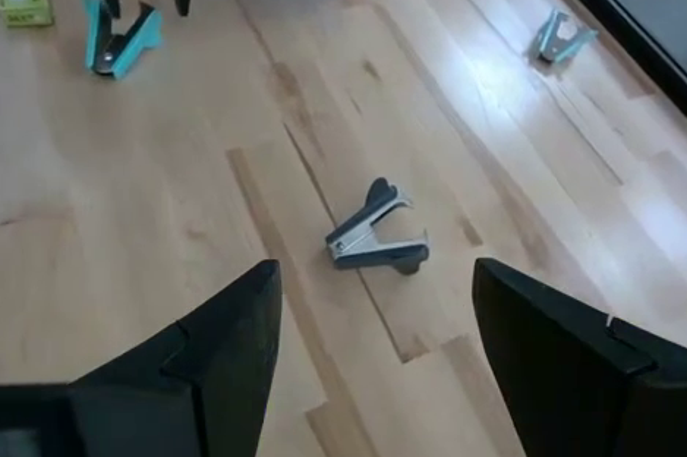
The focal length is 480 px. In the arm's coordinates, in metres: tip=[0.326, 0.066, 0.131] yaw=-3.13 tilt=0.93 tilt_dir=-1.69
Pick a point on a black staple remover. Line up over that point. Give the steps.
Black staple remover: at (358, 240)
Where the gripper would land: (311, 400)
Offset right in the picture ≈ 0.021 m
Offset up in the picture ≈ 0.083 m
Picture right, in the arm's axes = (cos(yaw), sin(yaw)) = (cos(-3.13), sin(-3.13)) = (-1.000, -0.012)
Picture up, in the arm's axes = (-sin(yaw), cos(yaw)) = (0.012, -1.000)
Move = offset right × picture right + offset up × picture up = 0.021 × (-1.000, -0.012) + 0.083 × (0.012, -1.000) = (-0.020, -0.083) m
Target = tip + move = (0.326, 0.066) + (-0.020, -0.083) = (0.306, -0.017) m
Distance to move = √((-0.020)² + (-0.083)²) = 0.085 m
Lined up before moving (within 0.02 m)? 0.085 ≥ 0.02, so no
